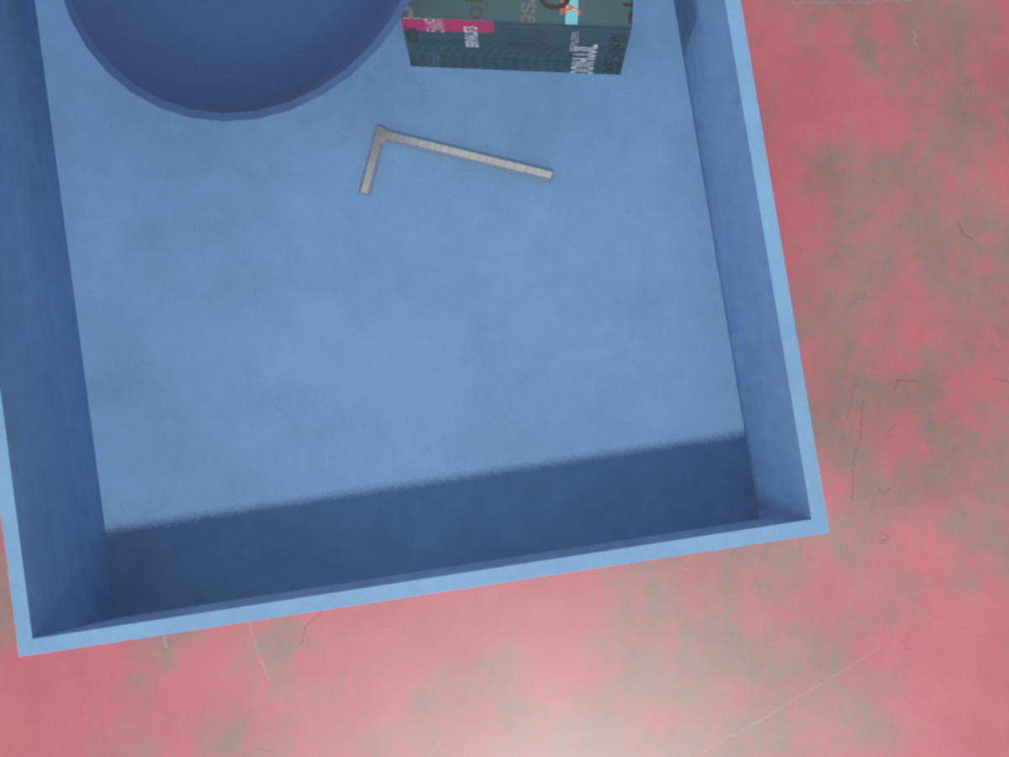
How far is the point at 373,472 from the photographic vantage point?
666 mm

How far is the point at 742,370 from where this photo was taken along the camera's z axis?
2.120 feet

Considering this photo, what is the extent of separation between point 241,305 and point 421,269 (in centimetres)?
7.2

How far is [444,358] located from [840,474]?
16.0cm

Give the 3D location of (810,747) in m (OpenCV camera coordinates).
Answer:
(0.117, 0.141, 0.659)

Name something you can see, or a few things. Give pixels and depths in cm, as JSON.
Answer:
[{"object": "hex key", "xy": [444, 151], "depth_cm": 67.1}]

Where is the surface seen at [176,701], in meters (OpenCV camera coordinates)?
(-0.126, 0.124, 0.662)

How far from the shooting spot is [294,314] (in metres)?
0.671

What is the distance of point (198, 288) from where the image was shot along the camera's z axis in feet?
2.204

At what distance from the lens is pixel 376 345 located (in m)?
0.670

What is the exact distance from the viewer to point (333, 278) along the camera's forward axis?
26.45 inches

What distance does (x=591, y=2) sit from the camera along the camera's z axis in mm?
611

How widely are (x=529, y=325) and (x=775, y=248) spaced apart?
0.141 m

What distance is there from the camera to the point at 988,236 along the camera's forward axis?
0.675 meters

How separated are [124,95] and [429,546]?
214 millimetres
